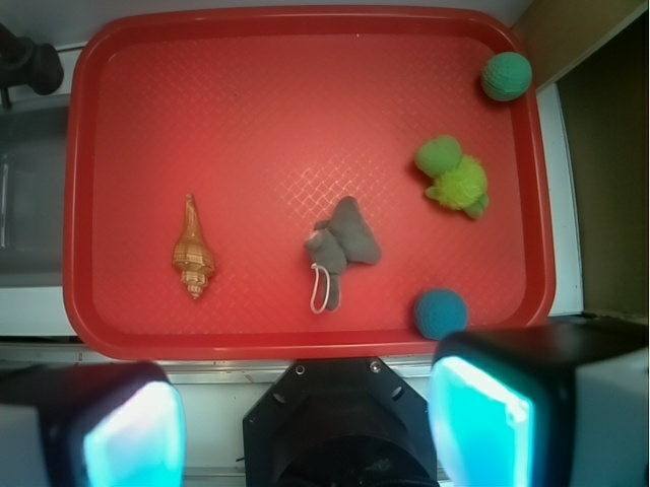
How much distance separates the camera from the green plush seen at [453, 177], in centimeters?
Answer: 27
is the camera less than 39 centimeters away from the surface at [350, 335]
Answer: Yes
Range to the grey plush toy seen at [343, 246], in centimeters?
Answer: 26
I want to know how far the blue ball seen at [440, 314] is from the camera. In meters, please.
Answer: 0.26
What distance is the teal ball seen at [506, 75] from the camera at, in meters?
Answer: 0.28
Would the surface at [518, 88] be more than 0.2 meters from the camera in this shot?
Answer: Yes
